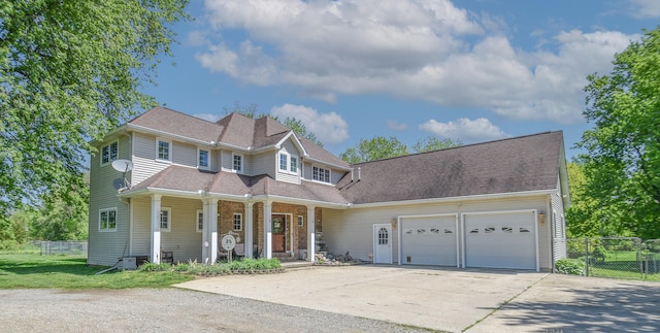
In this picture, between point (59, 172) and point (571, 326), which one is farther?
point (59, 172)

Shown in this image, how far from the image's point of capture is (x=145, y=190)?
14727 mm

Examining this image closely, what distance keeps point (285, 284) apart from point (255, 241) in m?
7.51

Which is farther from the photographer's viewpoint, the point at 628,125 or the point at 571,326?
the point at 628,125

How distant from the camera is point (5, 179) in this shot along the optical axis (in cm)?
1347

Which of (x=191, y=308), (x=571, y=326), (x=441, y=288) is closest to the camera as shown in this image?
(x=571, y=326)

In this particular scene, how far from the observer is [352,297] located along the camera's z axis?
9.93 meters

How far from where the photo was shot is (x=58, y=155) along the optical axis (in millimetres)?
16594

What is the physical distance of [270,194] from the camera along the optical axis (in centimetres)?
1711

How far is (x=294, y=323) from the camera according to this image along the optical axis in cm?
713

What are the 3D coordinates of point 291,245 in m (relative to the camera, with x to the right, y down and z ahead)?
(-1.93, 3.96, 20.70)

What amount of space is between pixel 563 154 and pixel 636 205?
8.10m

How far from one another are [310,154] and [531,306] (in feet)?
51.2

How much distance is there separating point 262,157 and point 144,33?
7.95 m

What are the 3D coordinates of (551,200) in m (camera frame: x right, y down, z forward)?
(8.68, 1.34, 16.28)

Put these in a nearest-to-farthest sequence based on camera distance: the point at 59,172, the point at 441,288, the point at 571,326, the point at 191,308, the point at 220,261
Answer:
1. the point at 571,326
2. the point at 191,308
3. the point at 441,288
4. the point at 59,172
5. the point at 220,261

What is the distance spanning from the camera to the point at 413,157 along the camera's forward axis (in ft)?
75.5

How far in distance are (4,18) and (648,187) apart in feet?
95.4

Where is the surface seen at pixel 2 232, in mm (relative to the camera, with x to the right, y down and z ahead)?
(-24174, 4873, 30625)

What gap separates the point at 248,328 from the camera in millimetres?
6715

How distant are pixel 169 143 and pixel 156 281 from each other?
22.9 ft

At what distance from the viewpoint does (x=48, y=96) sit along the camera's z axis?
13.9m

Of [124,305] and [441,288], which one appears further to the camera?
[441,288]
